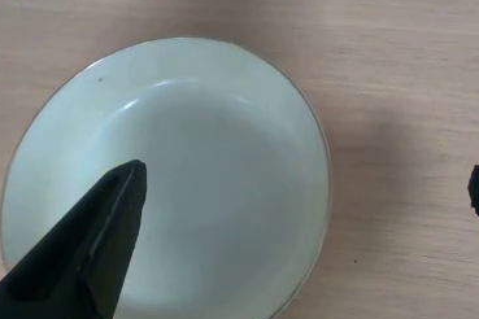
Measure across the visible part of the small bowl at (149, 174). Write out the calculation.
Actual size ≈ 13.5 cm
Edges: (63, 85), (280, 309)
Size in the image = √((280 − 63)² + (309 − 85)²) = 312 px
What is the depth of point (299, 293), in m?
0.175
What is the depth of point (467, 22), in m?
0.212
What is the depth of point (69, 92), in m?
0.188
